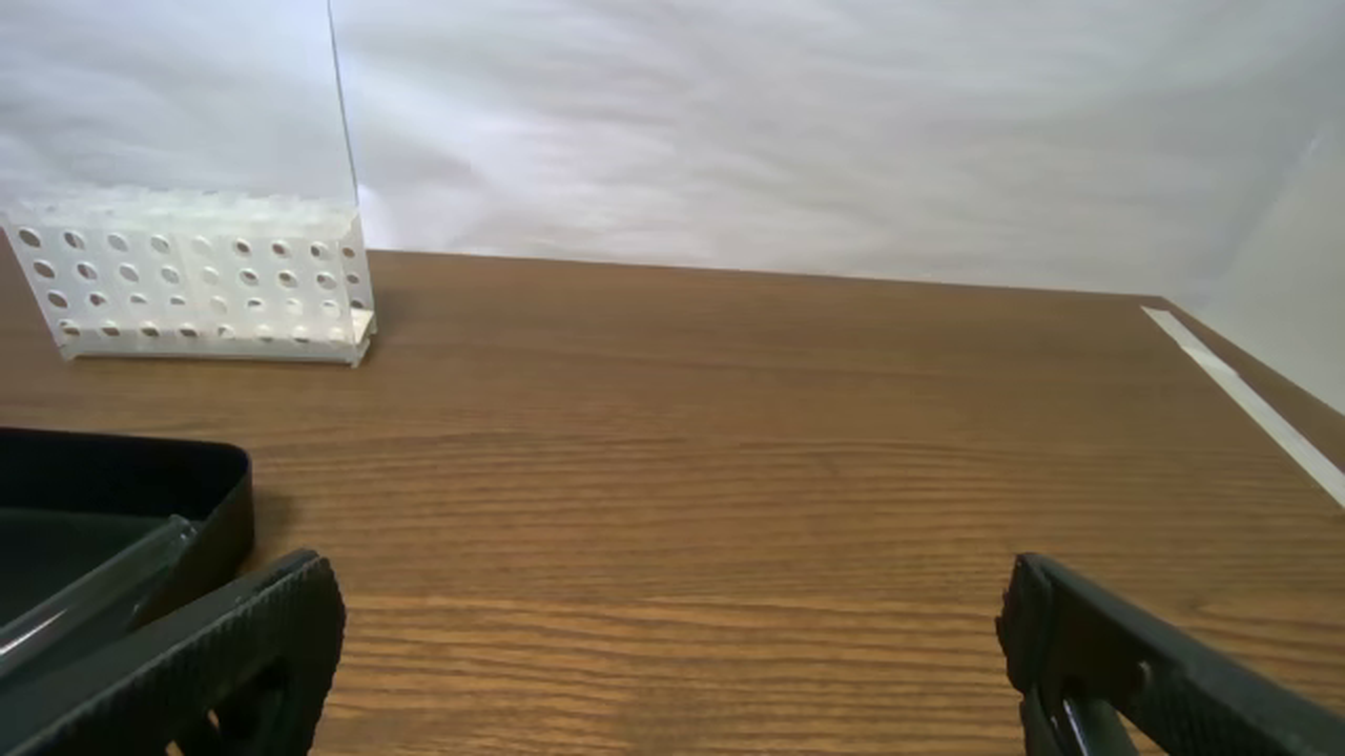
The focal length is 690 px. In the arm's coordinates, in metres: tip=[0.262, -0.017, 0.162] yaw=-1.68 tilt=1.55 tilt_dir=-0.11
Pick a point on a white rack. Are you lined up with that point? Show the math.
White rack: at (175, 274)
Going straight down, the gripper lands: below the picture
Gap right in the picture: about -0.294 m
Gap up in the picture: about 0.309 m
Picture right, in the arm's axes = (cos(yaw), sin(yaw)) = (cos(-1.68), sin(-1.68)) = (-0.109, -0.994)
Picture up, in the arm's axes = (-sin(yaw), cos(yaw)) = (0.994, -0.109)
Move = gap right * picture right + gap up * picture up = -0.294 * (-0.109, -0.994) + 0.309 * (0.994, -0.109) = (0.339, 0.259) m
Target = tip + move = (0.262, -0.017) + (0.339, 0.259) = (0.601, 0.242) m
Distance to move = sqrt(0.339^2 + 0.259^2) = 0.427 m
Lined up (within 0.02 m)? 0.427 >= 0.02, so no
